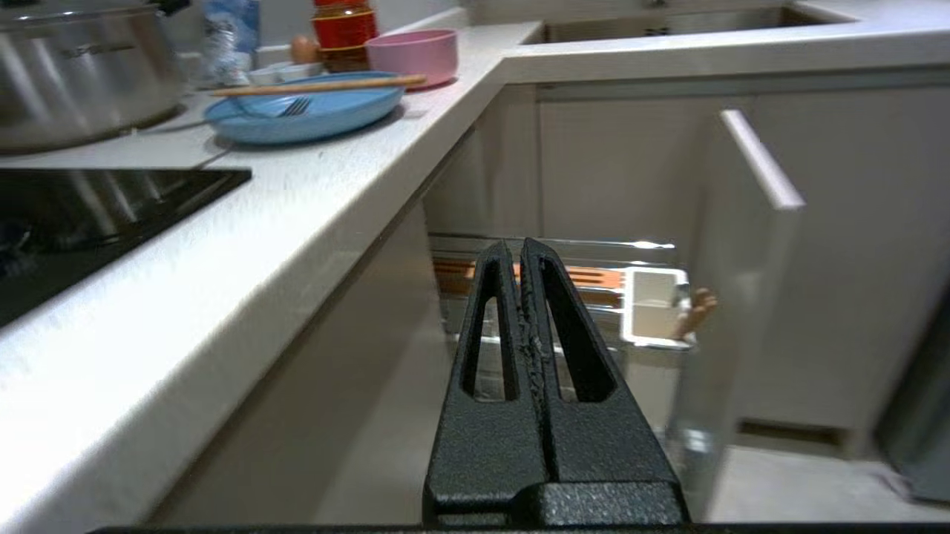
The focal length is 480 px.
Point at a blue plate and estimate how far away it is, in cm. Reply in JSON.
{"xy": [242, 117], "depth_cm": 44.6}
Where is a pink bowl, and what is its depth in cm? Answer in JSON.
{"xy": [417, 53], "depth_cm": 55.6}
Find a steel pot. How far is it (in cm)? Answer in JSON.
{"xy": [90, 73], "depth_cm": 49.7}
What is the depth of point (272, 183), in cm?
35.0
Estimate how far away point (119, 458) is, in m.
0.171
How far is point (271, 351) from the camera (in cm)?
24.8
